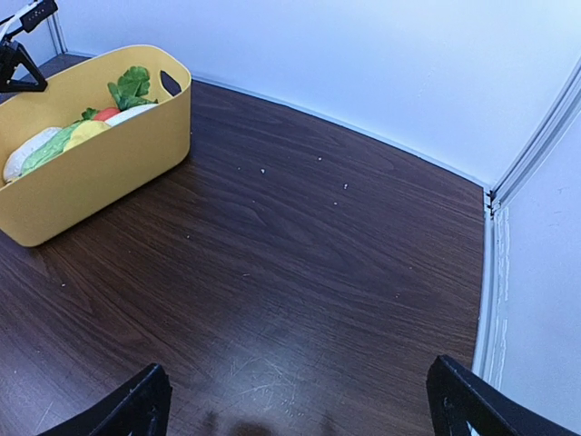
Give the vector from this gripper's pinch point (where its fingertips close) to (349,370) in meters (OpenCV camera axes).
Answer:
(0.050, 0.094, 0.177)

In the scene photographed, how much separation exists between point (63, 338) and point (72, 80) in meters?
0.349

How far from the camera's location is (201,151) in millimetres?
421

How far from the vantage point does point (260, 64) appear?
0.502m

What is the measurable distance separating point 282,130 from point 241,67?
17.1 centimetres

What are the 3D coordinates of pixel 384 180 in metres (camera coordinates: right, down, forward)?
(0.128, -0.051, 0.428)

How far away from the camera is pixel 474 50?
1.112 feet

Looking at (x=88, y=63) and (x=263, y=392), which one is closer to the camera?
(x=263, y=392)

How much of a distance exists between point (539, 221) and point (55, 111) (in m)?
0.723

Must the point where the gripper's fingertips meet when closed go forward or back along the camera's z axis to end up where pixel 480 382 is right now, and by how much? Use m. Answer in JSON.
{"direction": "back", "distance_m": 0.025}

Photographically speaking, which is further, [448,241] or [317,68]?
[317,68]

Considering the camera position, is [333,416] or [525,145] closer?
[333,416]

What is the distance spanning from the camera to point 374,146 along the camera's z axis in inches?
18.51

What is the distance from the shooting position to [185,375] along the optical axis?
0.810ft

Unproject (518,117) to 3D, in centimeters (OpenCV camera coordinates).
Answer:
(34.4, -15.1, 37.1)

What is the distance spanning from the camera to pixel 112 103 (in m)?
0.418

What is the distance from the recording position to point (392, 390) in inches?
10.19

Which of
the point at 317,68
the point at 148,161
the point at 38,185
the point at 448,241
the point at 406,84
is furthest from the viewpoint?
the point at 317,68

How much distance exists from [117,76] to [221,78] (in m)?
0.217

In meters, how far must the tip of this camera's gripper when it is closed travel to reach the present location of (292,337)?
0.201

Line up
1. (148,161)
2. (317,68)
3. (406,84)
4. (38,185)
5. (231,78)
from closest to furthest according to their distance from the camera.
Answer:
1. (38,185)
2. (148,161)
3. (406,84)
4. (317,68)
5. (231,78)

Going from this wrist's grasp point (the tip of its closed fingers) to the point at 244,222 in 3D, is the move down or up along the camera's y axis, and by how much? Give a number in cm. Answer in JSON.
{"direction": "up", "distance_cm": 4.6}

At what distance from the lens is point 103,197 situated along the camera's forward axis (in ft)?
1.030

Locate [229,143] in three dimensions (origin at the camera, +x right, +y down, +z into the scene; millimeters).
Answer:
(-97, -107, 437)

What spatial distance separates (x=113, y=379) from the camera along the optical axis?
230 millimetres

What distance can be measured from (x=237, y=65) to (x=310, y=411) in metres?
0.549

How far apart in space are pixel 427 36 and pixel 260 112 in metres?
0.289
